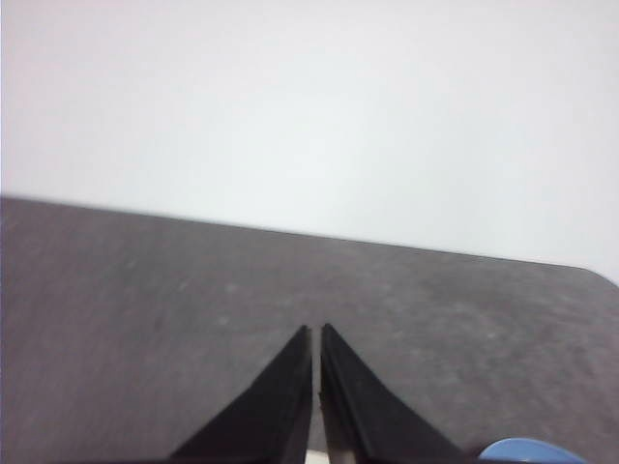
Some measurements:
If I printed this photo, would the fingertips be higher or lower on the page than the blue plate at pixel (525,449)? Higher.
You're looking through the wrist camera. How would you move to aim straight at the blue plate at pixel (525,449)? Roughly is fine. 0.21 meters to the right and 0.30 meters down.
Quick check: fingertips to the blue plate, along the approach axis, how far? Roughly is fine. 0.24 meters.
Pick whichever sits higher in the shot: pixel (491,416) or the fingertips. The fingertips.
